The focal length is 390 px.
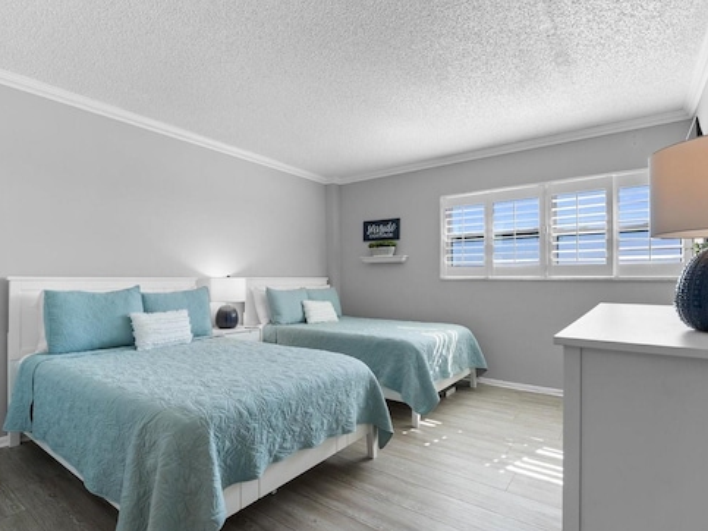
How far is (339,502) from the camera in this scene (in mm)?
1979

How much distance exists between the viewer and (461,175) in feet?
15.0

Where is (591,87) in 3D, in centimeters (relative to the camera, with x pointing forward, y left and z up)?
(304, -172, 129)

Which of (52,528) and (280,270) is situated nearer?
(52,528)

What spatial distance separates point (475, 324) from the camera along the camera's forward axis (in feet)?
14.4

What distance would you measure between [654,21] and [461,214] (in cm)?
247

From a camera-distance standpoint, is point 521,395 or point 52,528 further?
point 521,395

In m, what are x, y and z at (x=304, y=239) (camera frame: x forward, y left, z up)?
(5.19, 0.68, 0.33)

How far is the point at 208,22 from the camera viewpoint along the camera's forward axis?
2149 millimetres

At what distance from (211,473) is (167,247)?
106 inches

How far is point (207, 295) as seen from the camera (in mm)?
3334

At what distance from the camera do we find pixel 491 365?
428cm

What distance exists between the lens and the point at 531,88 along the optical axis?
9.95 ft

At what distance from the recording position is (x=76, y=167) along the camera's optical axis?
295cm

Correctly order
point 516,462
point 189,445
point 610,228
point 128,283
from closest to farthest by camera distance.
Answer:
point 189,445
point 516,462
point 128,283
point 610,228

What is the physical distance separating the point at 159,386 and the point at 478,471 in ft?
6.18

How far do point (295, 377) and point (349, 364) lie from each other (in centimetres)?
46

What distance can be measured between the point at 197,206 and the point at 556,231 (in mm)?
3582

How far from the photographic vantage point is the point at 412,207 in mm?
4915

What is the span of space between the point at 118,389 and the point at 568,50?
124 inches

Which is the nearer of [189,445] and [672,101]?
[189,445]

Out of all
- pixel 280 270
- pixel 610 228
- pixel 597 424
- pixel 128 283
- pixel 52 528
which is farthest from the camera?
pixel 280 270

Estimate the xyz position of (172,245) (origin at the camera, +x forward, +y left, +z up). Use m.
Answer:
(3.60, 1.73, 0.18)
